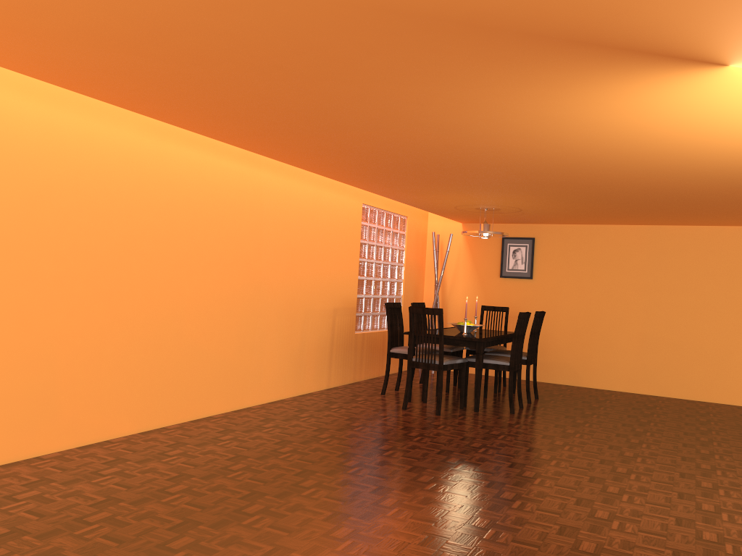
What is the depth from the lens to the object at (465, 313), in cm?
538.2
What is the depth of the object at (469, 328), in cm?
565.1
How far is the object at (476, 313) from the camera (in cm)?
590.3
